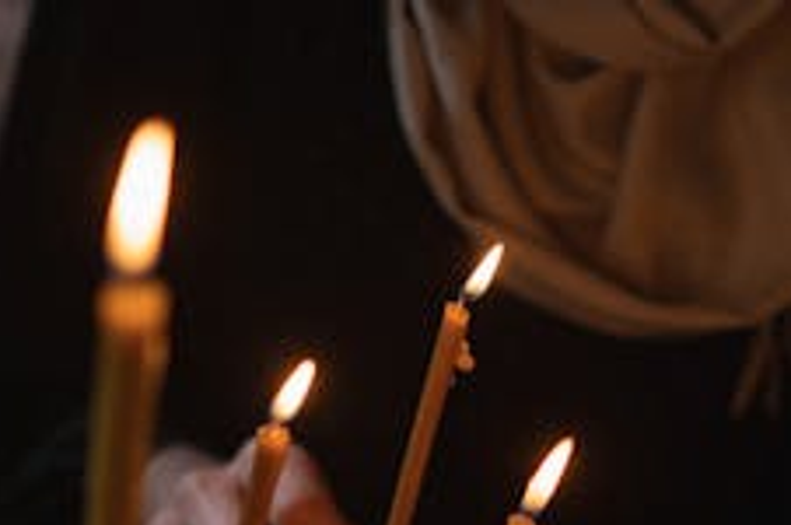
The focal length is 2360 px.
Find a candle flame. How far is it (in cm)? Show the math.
Location: (141, 201)
Edges: (127, 274), (155, 120)
Span in pixels = sqrt((155 - 127)**2 + (274 - 120)**2) = 157 px
Real span ~ 2.8 cm
Depth = focal length * real span / span in pixels = 2360 * 2.8 / 157 = 42.1 cm
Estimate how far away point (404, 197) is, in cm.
83.5
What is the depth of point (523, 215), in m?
0.810
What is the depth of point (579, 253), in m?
0.831
